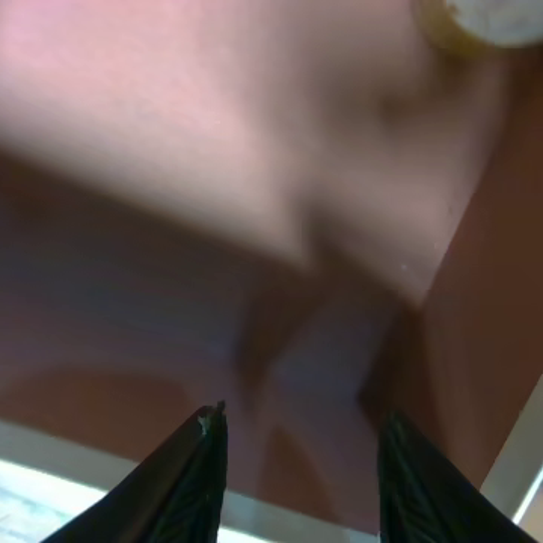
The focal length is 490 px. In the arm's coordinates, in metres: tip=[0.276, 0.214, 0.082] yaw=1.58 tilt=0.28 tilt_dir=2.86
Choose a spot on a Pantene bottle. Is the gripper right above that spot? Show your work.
Pantene bottle: at (471, 24)
Where the gripper would land: (278, 322)
Offset right in the image ≈ 0.056 m
Offset up in the image ≈ 0.097 m
Image right, in the arm's axes = (cos(yaw), sin(yaw)) = (cos(1.58), sin(1.58)) = (-0.009, 1.000)
Image up, in the arm's axes = (-sin(yaw), cos(yaw)) = (-1.000, -0.009)
Move = offset right × image right + offset up × image up = 0.056 × (-0.009, 1.000) + 0.097 × (-1.000, -0.009) = (-0.098, 0.055) m
Target = tip + move = (0.276, 0.214) + (-0.098, 0.055) = (0.178, 0.269) m
Length of the move = √((-0.098)² + 0.055²) = 0.112 m
Lined up (within 0.02 m)? 0.112 ≥ 0.02, so no
